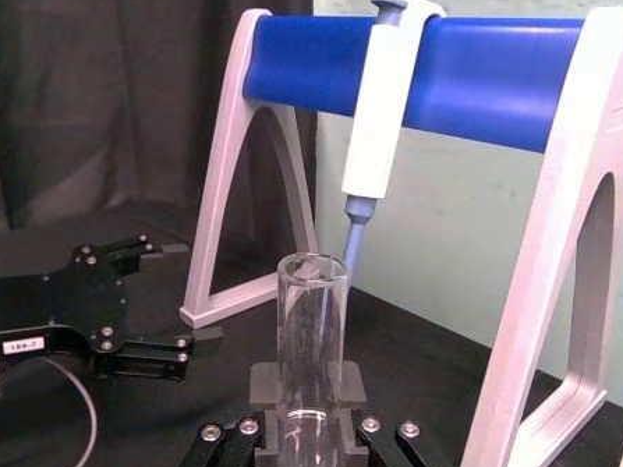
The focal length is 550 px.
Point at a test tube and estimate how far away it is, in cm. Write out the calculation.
Pixel: (311, 278)
Endpoints: (279, 372), (340, 372)
Size in the image = 340 − 279 = 61 px
Physical size ≈ 1.6 cm
Distance from the camera = focal length × physical size / size in the image = 550 × 1.6 / 61 = 14.4 cm
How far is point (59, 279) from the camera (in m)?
0.33
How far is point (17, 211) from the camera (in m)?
0.72
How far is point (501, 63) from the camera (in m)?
0.30
